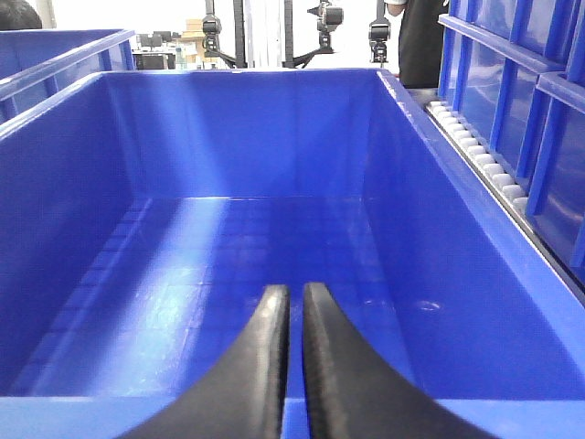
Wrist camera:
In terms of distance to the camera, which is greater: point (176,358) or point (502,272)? point (176,358)
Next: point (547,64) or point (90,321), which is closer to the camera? point (90,321)
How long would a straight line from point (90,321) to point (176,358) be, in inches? 4
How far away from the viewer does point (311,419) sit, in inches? 4
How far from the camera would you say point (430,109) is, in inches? 37
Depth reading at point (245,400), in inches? 3
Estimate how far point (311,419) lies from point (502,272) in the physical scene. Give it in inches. 6
